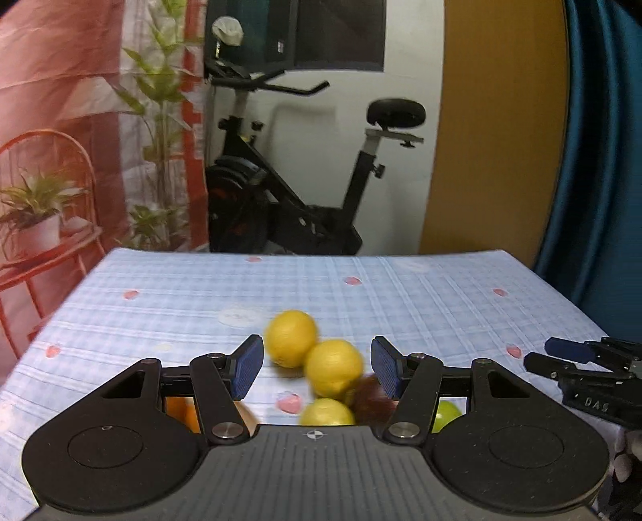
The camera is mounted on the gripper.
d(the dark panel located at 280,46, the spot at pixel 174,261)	154.4 centimeters
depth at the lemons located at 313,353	26.1 centimeters
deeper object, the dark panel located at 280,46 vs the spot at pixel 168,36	The dark panel located at 280,46
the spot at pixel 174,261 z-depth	49.1 centimeters
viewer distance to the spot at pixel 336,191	152.7 centimeters
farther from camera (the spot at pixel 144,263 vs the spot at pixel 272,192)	The spot at pixel 272,192
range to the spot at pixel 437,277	50.7 centimeters
